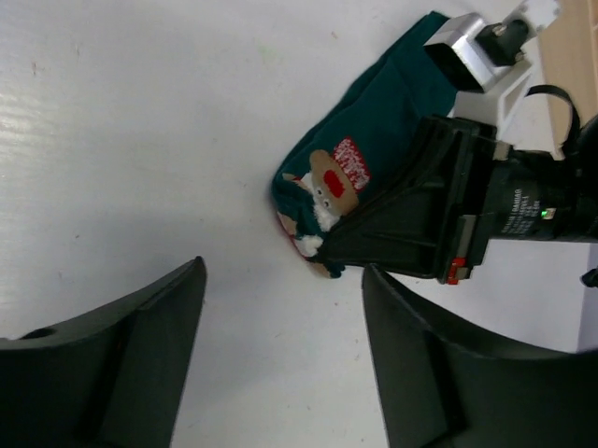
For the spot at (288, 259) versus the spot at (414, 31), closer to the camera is the spot at (288, 259).
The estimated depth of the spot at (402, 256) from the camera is 25.1 cm.
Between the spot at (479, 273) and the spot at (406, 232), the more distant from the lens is the spot at (479, 273).
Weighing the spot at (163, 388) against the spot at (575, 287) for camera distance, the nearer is the spot at (163, 388).
